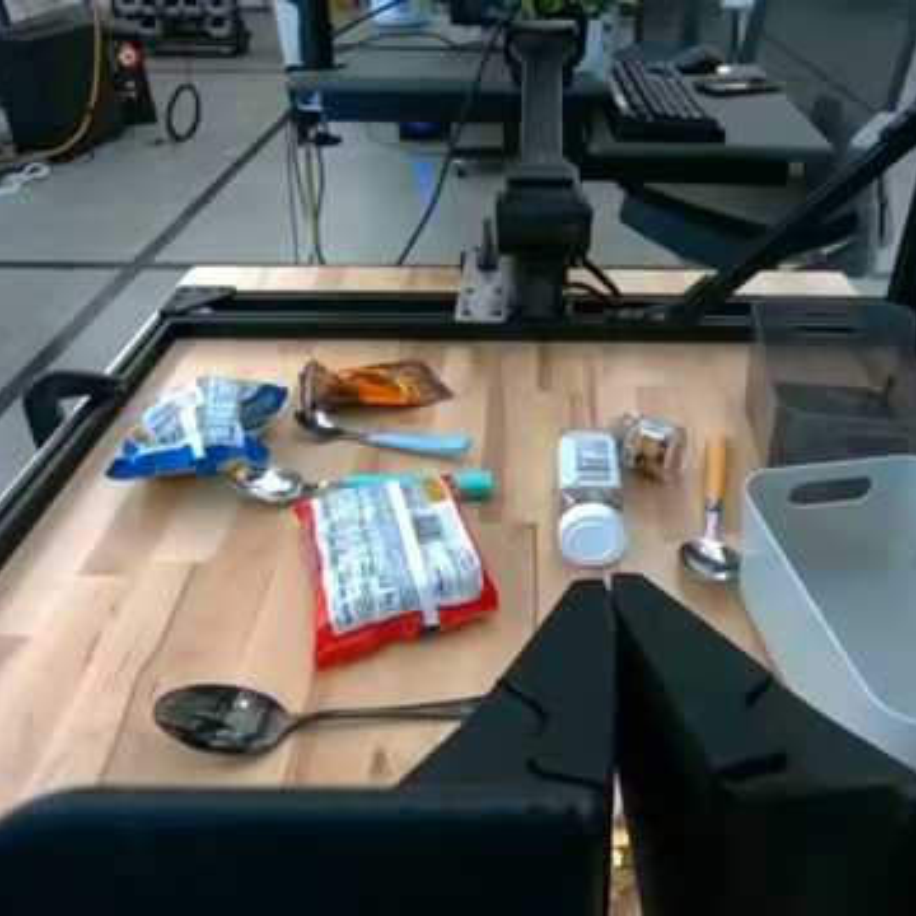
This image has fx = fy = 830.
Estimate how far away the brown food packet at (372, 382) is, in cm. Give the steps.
Actual size ≈ 12.3 cm
Edge pixels: (301, 382), (441, 382)
Size in the image = 441 − 301 = 140 px
Distance = focal length × actual size / size in the image = 830 × 12.3 / 140 = 72.9 cm
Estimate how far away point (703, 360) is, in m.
0.785
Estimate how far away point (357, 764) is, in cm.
43.1
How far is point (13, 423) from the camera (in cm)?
227.7
